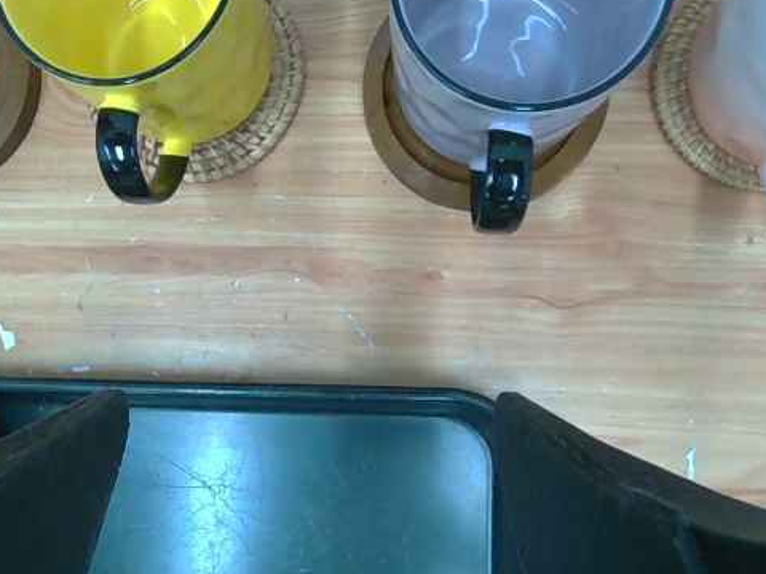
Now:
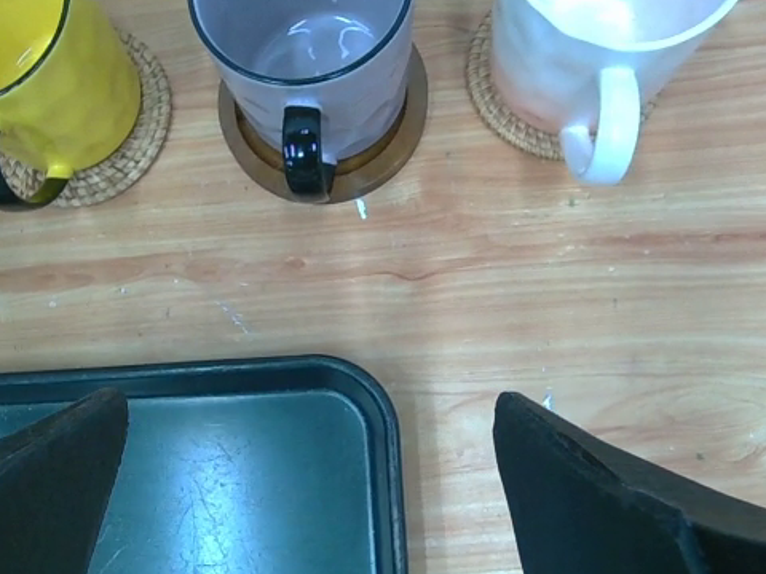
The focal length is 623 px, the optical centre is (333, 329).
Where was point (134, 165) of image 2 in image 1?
[258, 141]
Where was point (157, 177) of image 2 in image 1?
[282, 158]
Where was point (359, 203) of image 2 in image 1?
hidden
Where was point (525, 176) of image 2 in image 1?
[703, 204]
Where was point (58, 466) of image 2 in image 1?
on the gripper
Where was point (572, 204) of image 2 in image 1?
[750, 243]
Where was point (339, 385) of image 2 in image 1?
[473, 418]
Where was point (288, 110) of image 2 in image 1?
[492, 134]
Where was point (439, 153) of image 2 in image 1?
[608, 167]
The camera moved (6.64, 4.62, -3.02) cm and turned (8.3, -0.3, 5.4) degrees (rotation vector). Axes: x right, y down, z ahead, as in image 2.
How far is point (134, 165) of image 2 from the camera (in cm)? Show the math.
In image 1: (258, 141)
Lens distortion: small
With the camera's turn undone = (258, 141) rotated by (-8.3, 0.3, -5.4) degrees = (251, 243)
Disparity in x = 251 - 134 = 117 px
Pixels from centre = 251 - 333 = -82 px
Depth = (focal length · move right - pixels from centre · move ahead) / disparity = (623 · 6.64 - (-82) · (-3.02)) / 117 = (4136.72 - 247.64) / 117 = 3889.08 / 117 = 33.2 cm
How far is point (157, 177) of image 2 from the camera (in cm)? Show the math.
In image 1: (282, 158)
Lens distortion: small
With the camera's turn undone = (282, 158) rotated by (-8.3, 0.3, -5.4) degrees = (275, 257)
Disparity in x = 275 - 157 = 118 px
Pixels from centre = 275 - 333 = -58 px
Depth = (focal length · move right - pixels from centre · move ahead) / disparity = (623 · 6.64 - (-58) · (-3.02)) / 118 = (4136.72 - 175.16) / 118 = 3961.56 / 118 = 33.6 cm
